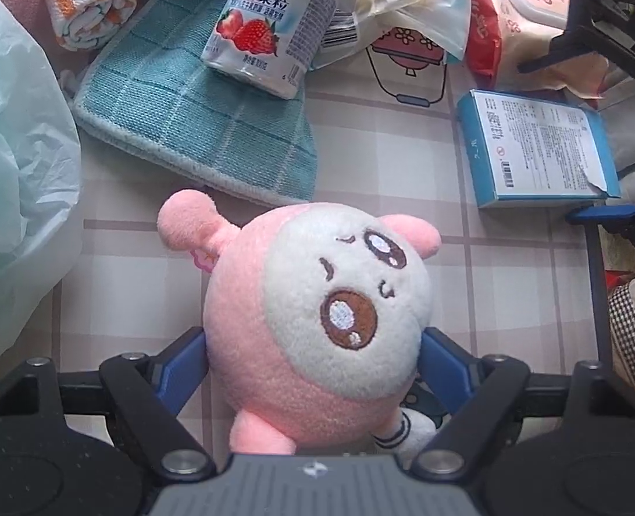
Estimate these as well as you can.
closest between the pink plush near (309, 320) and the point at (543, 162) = pink plush near (309, 320)
